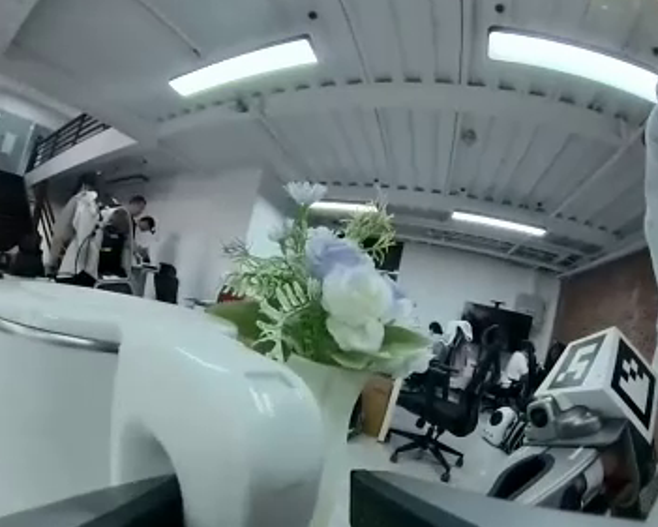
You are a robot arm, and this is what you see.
- Depth of pixel (400, 426) from the viewer? Use metres.
= 2.23
- in the picture how much farther away pixel (478, 162) is than pixel (490, 132)
Use metres.
= 0.51
- Please report the distance between the lens and pixel (396, 259). Use metres.
= 5.41
- Checking: how far is pixel (428, 141) from my camera right now? Use metres.
= 2.98
- How much distance separates the camera from pixel (195, 150)? Use metres.
= 3.65
